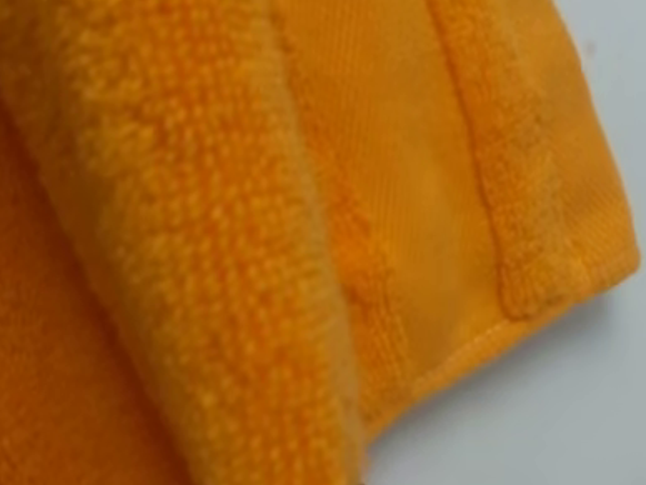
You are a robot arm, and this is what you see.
1. Give me the depth of point (475, 87). Measure in mm. Use a full sentence.
The photo places point (475, 87) at a depth of 178 mm.
2. If I'm looking through this camera, how far away is point (576, 405) in mm? Use a full sentence.
Along the camera's viewing axis, point (576, 405) is 216 mm out.
3. the depth at point (640, 300) in mm? Use a full sentence.
As far as I can tell, point (640, 300) is 226 mm from the camera.
4. How far off is point (506, 407) from whoever took this picture in mm? Use a full sentence.
From the viewpoint of this photo, point (506, 407) is 206 mm away.
5. Report the depth value at point (628, 62). Measure in mm. Use a full sentence.
The distance between the lens and point (628, 62) is 221 mm.
6. What is the distance between the camera and point (482, 202) in mm? Use a full sentence.
Point (482, 202) sits 182 mm from the camera.
7. Tell me how far into the scene point (613, 39) sits, measured from the camera. Measure in mm. Use a full sentence.
In this image, the depth of point (613, 39) is roughly 219 mm.
8. Calculate the distance from point (475, 87) to point (640, 300). Measure in mm. Use a full sentence.
From point (475, 87) to point (640, 300) it is 76 mm.
